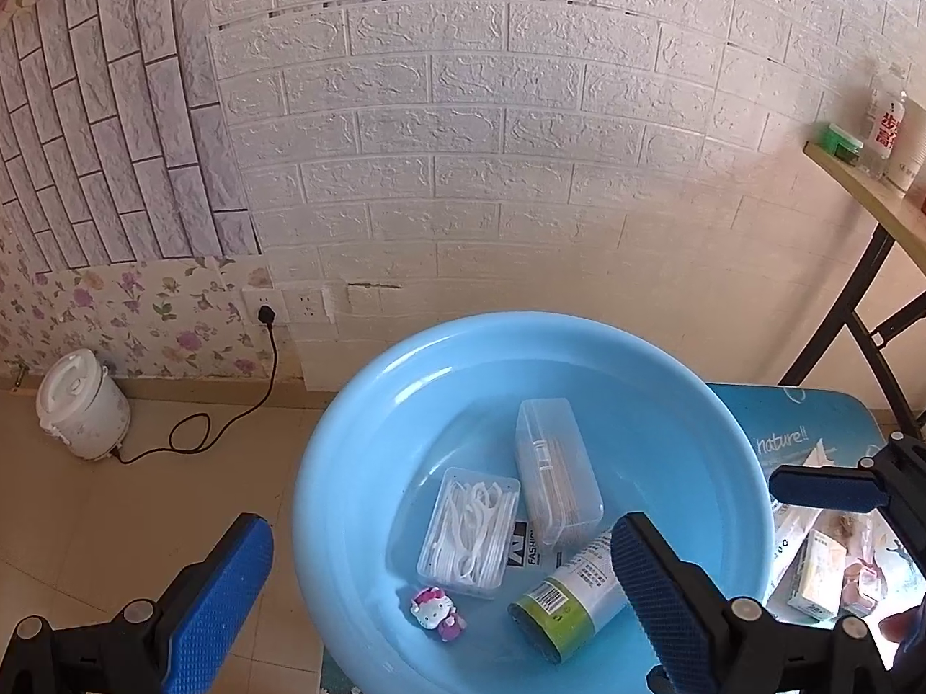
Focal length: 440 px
**Question:** does moving the floss-pick box @ 470,534 to the blue basin @ 371,626 mean bringing it closer to the camera or farther from the camera? Return JSON.
**Answer:** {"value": "closer"}

**Question:** For the blue basin @ 371,626 to end up at the toothpick box @ 556,471, does it shift right or left? Return JSON.
**Answer:** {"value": "right"}

**Question:** hey, in this photo is the green-ended canister on the left or right side of the blue basin @ 371,626? Return JSON.
**Answer:** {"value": "right"}

**Question:** To be placed on the small cat figurine, does the toothpick box @ 556,471 have to go down or up in the frame? Return JSON.
**Answer:** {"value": "down"}

**Question:** If the green-ended canister were slid to the toothpick box @ 556,471, which way would it move in the image, down or up? Return JSON.
**Answer:** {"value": "up"}

